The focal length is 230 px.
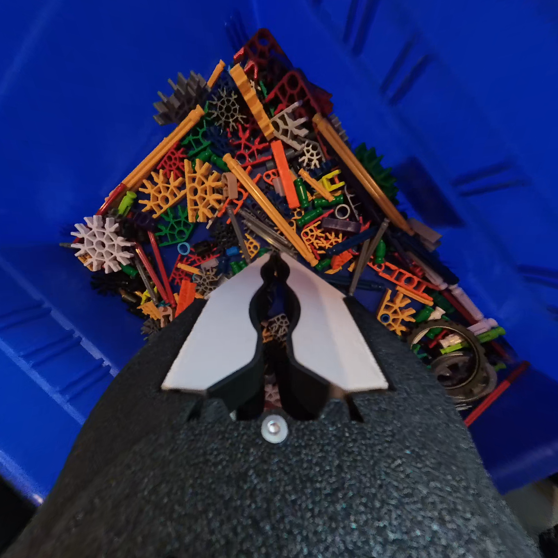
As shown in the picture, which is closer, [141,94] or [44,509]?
[44,509]

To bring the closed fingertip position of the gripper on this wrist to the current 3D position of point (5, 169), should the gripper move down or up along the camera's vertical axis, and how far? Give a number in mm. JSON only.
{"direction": "up", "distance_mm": 33}

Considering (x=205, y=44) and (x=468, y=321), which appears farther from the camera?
(x=468, y=321)

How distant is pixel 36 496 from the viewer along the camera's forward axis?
0.091 meters

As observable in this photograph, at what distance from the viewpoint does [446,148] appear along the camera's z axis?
0.283ft

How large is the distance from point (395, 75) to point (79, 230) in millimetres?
188

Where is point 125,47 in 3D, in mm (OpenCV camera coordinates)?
(-65, -97, 98)

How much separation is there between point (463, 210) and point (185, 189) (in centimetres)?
15.4

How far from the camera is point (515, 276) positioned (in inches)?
4.09

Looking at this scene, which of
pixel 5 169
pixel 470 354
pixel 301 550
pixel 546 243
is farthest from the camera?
pixel 470 354

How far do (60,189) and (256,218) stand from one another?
0.358 ft

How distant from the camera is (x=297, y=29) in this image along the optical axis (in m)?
0.107

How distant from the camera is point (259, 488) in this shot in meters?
0.043

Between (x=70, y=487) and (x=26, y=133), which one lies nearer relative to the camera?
(x=70, y=487)

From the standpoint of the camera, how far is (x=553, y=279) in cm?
8.9

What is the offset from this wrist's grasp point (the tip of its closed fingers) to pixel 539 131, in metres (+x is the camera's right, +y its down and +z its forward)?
(0.068, -0.023, -0.091)

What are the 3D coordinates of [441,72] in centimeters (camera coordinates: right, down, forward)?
(4.8, -6.2, 7.0)

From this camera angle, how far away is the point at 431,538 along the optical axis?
3.8 cm

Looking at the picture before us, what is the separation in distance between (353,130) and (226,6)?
0.083 meters

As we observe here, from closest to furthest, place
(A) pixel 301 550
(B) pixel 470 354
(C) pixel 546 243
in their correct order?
(A) pixel 301 550, (C) pixel 546 243, (B) pixel 470 354

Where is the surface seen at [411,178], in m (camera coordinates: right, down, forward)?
(0.065, -0.049, 0.114)

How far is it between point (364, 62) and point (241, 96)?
0.252 ft

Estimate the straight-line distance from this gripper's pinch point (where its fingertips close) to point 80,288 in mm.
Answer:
132

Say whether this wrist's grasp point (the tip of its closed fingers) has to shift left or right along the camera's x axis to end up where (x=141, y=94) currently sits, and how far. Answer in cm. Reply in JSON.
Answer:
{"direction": "left", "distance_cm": 6.9}

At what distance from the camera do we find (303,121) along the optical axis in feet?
0.416

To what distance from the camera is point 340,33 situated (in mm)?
89

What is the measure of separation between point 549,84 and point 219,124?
0.458ft
